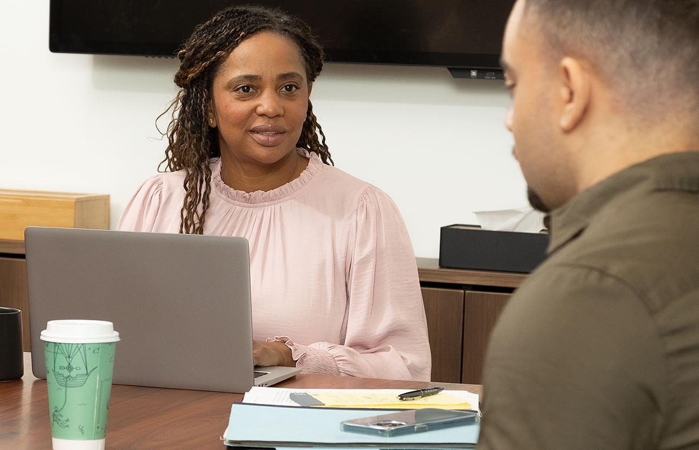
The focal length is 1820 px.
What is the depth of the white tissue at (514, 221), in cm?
412.9
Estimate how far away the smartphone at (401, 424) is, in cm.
248.1
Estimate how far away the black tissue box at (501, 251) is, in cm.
408.3
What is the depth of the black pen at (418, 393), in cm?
265.9
